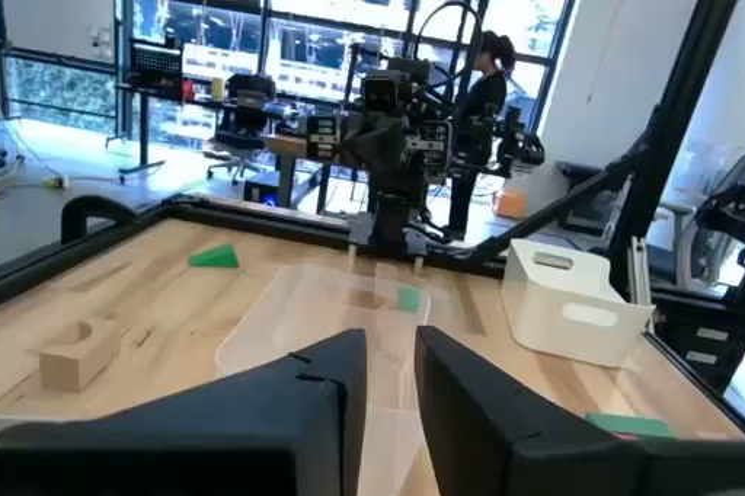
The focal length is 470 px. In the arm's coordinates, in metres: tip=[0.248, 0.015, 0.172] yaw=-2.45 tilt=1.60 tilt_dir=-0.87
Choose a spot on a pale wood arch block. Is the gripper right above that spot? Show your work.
Pale wood arch block: pixel (82, 354)
Going straight down, the gripper lands: below the image
Error right in the image ≈ -0.185 m
Error up in the image ≈ 0.214 m
Image right, in the arm's axes = (cos(yaw), sin(yaw)) = (cos(-2.45), sin(-2.45)) = (-0.770, -0.638)
Image up, in the arm's axes = (-sin(yaw), cos(yaw)) = (0.638, -0.770)
Move = error right × image right + error up × image up = -0.185 × (-0.770, -0.638) + 0.214 × (0.638, -0.770) = (0.279, -0.047) m
Goal = tip + move = (0.248, 0.015) + (0.279, -0.047) = (0.527, -0.032) m
Length of the move = √(0.279² + (-0.047)²) = 0.283 m
Lined up (within 0.02 m)? 0.283 ≥ 0.02, so no
